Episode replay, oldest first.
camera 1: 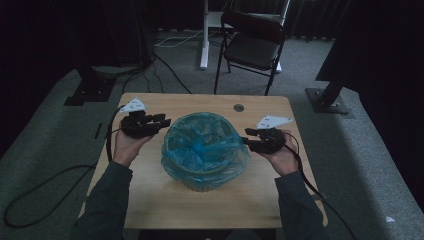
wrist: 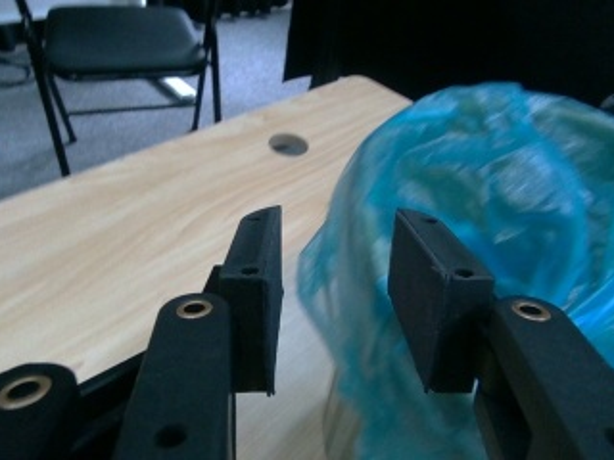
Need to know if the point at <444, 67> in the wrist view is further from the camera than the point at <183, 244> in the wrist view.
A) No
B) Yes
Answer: B
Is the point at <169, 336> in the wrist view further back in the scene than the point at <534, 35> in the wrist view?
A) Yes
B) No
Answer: B
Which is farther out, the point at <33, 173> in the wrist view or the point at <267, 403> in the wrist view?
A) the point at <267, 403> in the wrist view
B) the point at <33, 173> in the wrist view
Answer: B
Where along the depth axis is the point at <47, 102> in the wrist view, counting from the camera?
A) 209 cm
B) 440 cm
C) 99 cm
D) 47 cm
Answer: C
